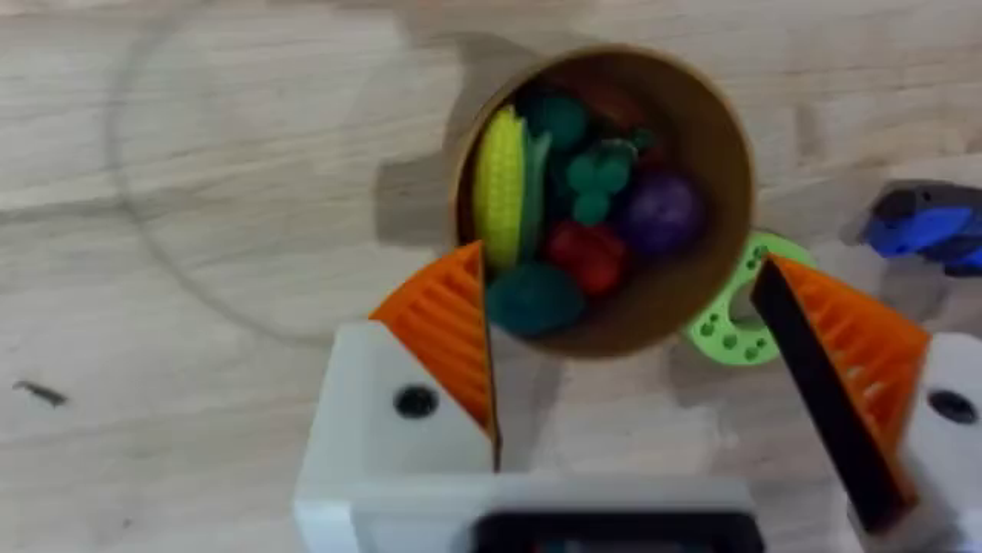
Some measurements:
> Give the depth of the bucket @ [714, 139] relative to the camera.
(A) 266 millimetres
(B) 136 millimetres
A
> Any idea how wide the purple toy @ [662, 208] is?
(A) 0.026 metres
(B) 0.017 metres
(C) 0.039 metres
C
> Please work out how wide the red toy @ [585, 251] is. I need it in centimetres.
3.0 centimetres.
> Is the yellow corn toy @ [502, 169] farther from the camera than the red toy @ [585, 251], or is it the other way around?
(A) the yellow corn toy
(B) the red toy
B
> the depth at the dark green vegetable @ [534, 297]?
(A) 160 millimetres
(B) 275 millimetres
B
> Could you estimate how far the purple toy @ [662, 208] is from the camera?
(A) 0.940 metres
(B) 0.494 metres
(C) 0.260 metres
C
